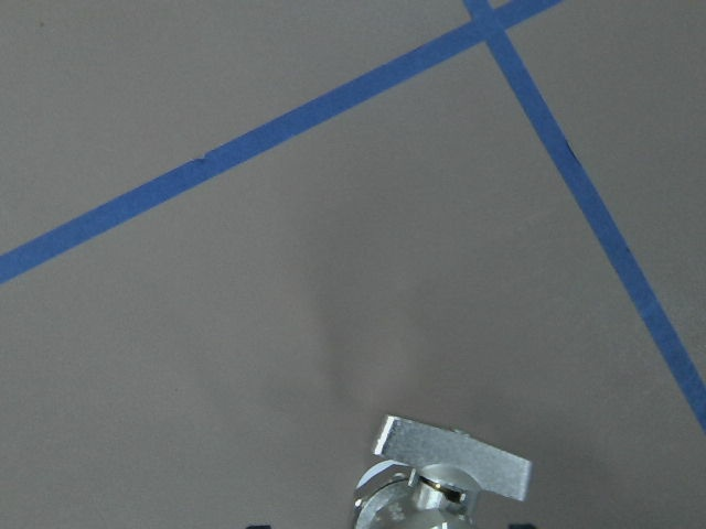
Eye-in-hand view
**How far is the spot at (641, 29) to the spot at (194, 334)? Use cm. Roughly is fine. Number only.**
23

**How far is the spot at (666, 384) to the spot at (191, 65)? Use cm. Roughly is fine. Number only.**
24

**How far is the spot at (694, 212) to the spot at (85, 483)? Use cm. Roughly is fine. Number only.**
28

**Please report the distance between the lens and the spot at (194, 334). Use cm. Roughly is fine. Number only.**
21

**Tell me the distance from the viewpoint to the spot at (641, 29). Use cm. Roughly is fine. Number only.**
23

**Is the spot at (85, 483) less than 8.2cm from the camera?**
No.

